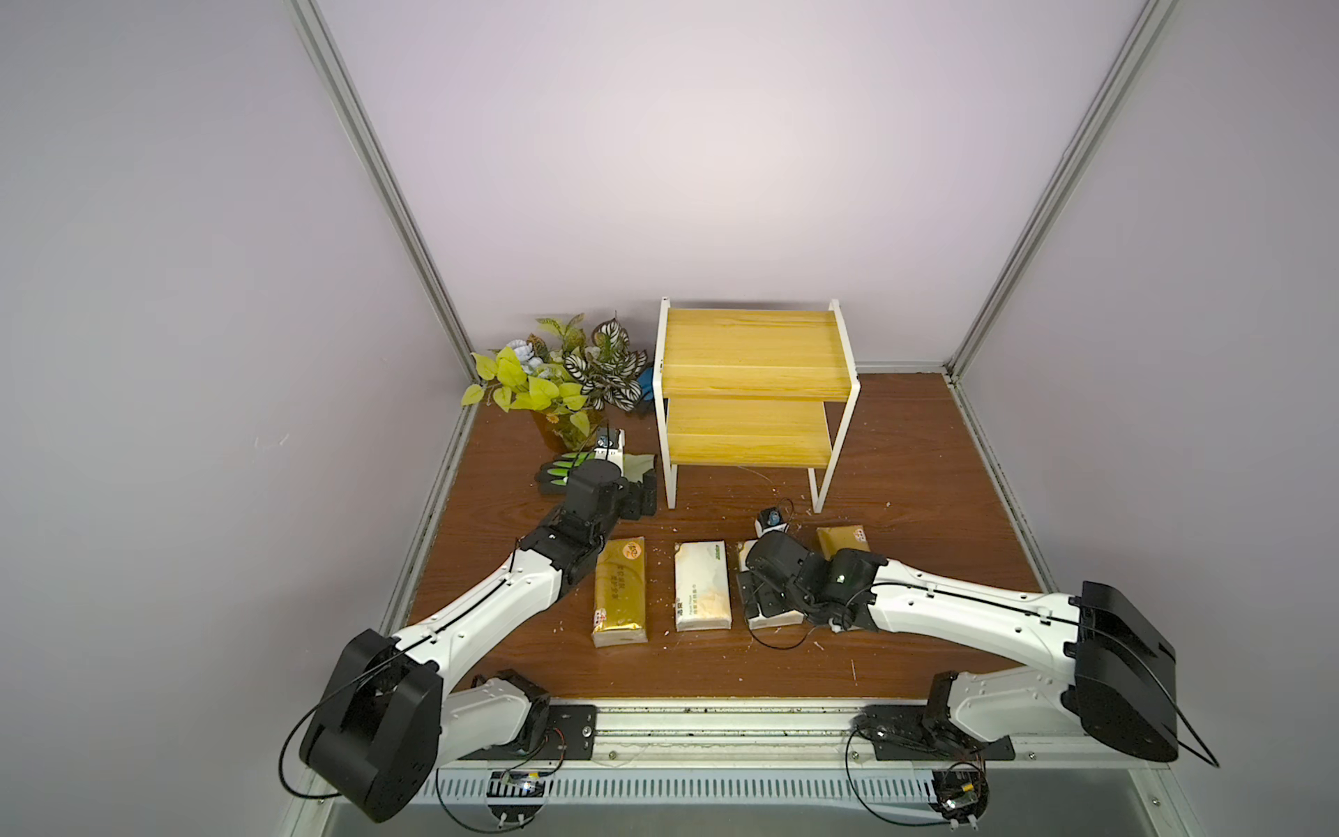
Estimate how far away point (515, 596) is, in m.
0.535
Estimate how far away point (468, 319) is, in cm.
116.5
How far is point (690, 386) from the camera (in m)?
0.748
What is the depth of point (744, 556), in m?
0.657
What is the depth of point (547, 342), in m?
1.000
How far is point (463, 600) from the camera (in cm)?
50.9
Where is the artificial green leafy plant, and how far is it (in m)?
(565, 367), 0.848 m
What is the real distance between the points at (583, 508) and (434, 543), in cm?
48.7
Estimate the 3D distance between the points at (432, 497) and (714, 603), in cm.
65.0
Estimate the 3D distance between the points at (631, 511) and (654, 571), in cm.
19.0
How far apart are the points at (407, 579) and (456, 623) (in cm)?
59.2
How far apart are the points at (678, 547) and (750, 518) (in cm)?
17.3
